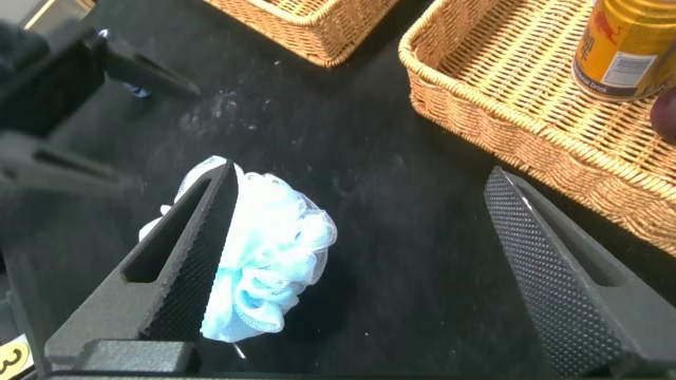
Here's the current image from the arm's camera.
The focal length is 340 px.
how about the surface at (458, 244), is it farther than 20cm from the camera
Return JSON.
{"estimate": true}
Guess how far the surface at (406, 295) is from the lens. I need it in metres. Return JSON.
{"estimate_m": 0.272}
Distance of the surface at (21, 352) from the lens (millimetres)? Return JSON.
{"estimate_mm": 427}
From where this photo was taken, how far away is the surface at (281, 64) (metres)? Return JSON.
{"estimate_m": 0.420}
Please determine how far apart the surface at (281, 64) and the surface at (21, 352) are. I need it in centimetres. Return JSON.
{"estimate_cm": 48.5}
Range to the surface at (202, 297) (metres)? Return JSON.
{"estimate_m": 0.095}
